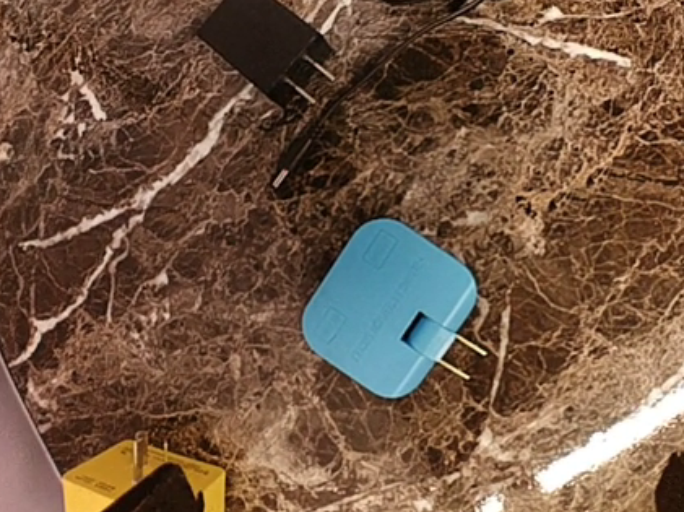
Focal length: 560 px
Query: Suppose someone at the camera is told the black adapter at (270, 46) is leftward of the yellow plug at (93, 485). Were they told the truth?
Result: No.
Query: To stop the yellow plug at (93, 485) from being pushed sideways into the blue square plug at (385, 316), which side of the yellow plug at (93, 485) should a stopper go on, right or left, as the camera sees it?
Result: Right.
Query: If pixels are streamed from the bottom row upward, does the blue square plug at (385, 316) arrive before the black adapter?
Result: Yes.
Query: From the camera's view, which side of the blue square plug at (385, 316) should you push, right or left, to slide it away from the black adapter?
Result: Left.
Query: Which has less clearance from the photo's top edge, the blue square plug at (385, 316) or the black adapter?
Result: The black adapter.
